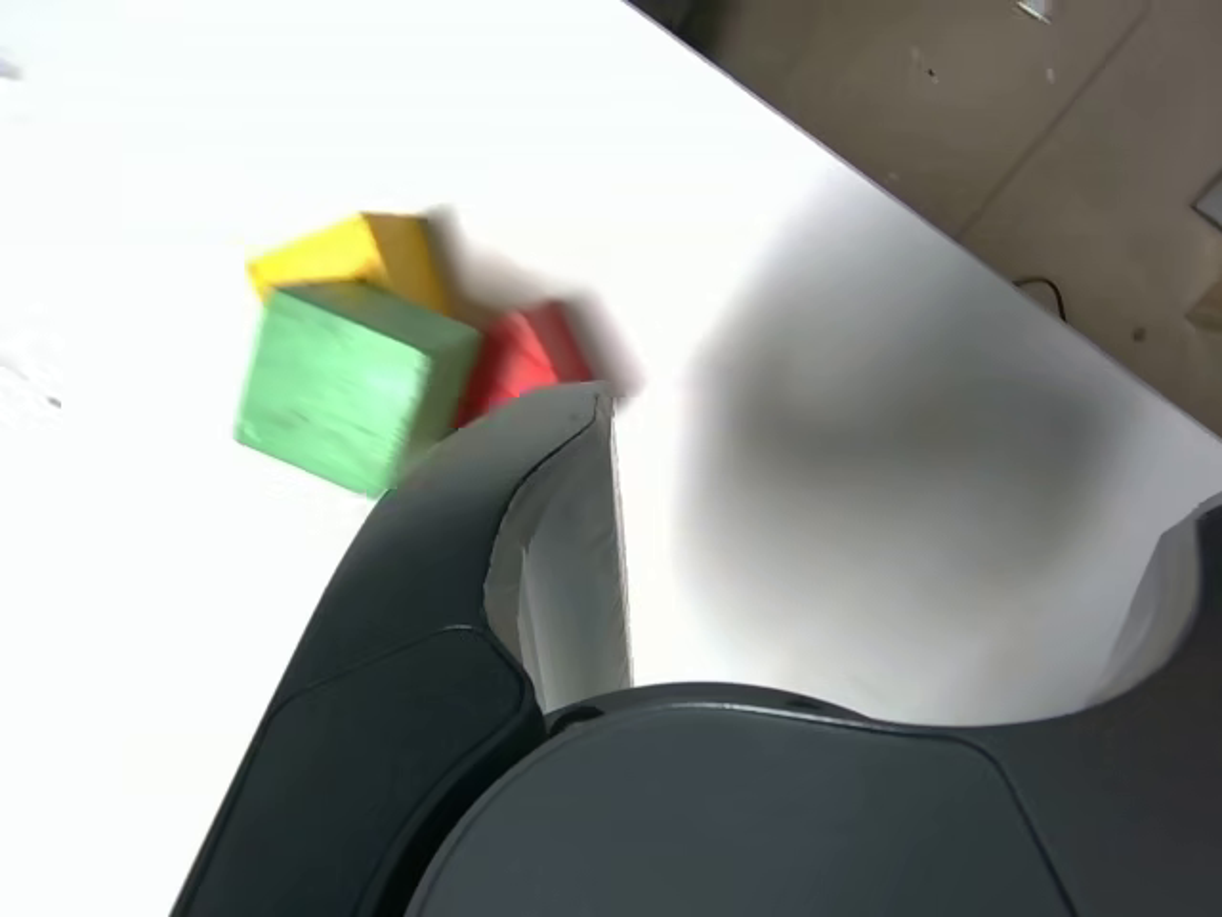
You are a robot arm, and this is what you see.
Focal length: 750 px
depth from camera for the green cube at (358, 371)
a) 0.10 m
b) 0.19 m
b) 0.19 m
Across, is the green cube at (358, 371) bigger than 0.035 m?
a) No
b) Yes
b) Yes
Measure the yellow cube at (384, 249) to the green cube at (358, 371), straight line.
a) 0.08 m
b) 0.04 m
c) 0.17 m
b) 0.04 m
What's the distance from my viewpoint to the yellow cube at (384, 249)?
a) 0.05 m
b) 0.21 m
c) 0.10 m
b) 0.21 m
